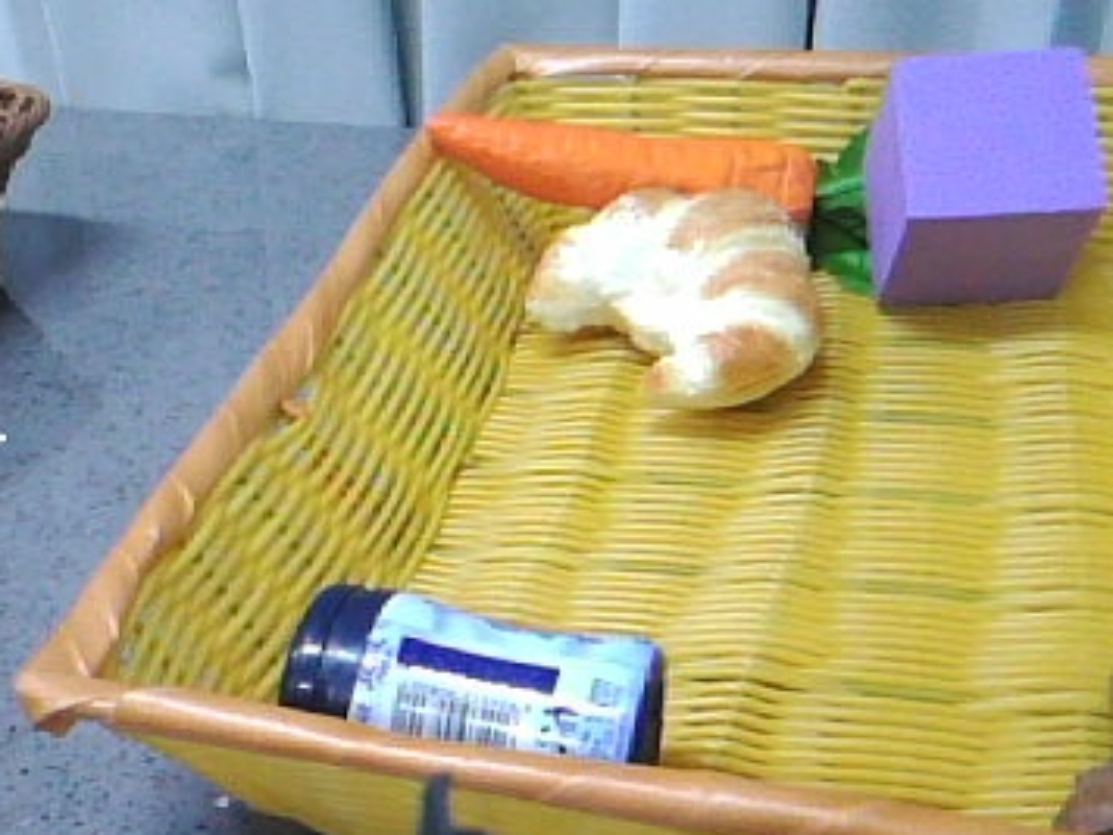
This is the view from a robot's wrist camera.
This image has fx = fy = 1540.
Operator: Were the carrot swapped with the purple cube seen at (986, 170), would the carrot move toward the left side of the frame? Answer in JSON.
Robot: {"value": "no"}
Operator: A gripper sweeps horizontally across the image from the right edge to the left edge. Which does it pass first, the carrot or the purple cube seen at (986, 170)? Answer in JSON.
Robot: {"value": "the purple cube"}
